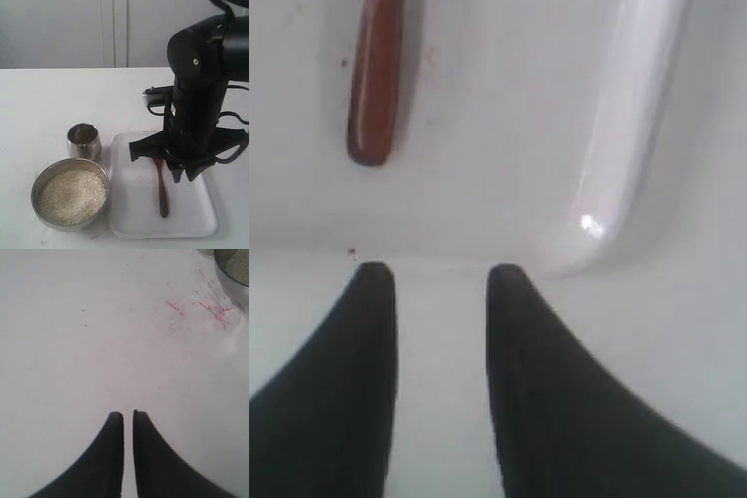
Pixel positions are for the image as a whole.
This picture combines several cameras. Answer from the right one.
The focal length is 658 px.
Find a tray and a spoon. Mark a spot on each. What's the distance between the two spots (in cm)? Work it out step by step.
Tray: pixel (653, 51), depth: about 22.5 cm
Spoon: pixel (382, 51), depth: about 21.6 cm
Gap in the image plane: about 9.1 cm
Depth gap = 22.5 - 21.6 = 0.9 cm
Straight-line distance = sqrt(gap in the image plane^2 + depth gap^2) = sqrt(9.1^2 + 0.9^2) = 9.1 cm
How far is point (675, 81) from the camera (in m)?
0.229
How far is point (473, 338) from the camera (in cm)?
25.4
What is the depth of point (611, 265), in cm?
24.8
